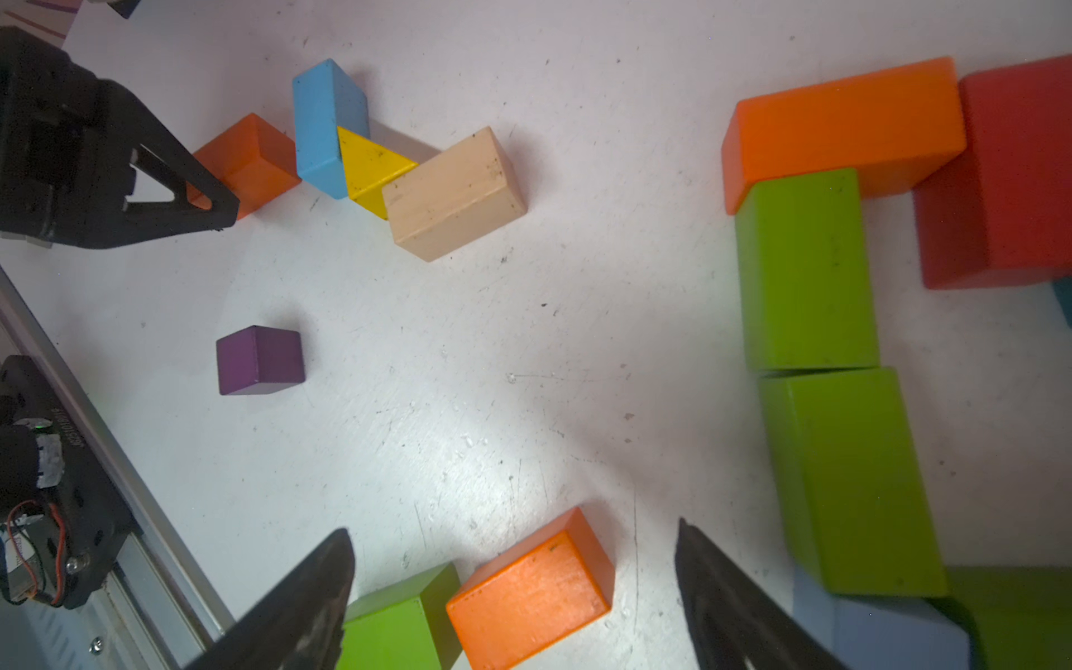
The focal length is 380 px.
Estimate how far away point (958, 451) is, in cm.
13.2
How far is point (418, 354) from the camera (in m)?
0.20
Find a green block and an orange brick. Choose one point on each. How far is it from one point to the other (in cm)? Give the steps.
Green block: at (802, 249), depth ≈ 12.7 cm
Orange brick: at (541, 592), depth ≈ 14.0 cm
Gap across the image ≈ 14.5 cm
Depth gap = 14.0 - 12.7 = 1.3 cm
Straight-line distance = √(gap across the image² + depth gap²) = √(14.5² + 1.3²) = 14.6 cm
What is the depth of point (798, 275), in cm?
12.7
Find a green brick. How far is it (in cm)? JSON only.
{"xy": [396, 629], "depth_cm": 15.7}
